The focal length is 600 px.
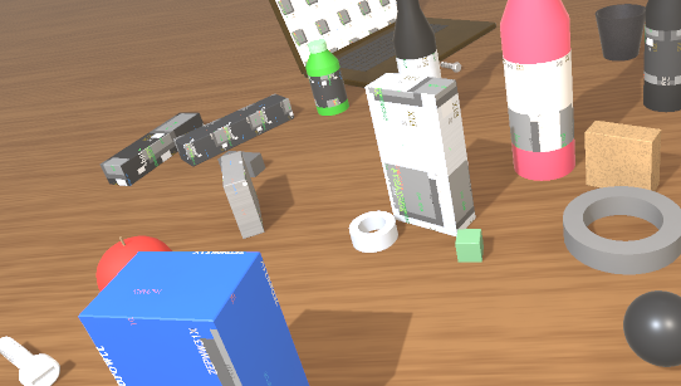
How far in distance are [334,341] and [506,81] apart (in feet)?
1.130

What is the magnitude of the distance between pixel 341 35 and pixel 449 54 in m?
0.248

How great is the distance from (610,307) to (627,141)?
0.194 m

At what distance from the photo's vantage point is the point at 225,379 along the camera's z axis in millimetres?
396

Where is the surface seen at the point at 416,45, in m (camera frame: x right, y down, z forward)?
(0.105, -0.202, 0.804)

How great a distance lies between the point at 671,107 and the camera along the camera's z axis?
75.6 cm

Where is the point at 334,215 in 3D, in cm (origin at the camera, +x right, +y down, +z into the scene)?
(-0.5, 2.7, 73.9)

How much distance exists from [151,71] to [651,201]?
1.209 metres

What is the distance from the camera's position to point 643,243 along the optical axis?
20.77 inches

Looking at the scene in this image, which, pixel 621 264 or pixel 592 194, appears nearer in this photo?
pixel 621 264

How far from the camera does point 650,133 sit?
595 millimetres

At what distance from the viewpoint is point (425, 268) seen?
2.011 ft

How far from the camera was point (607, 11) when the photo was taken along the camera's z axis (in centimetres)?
95.3

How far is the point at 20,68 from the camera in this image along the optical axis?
5.767 ft

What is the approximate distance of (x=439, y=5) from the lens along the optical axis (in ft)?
4.742
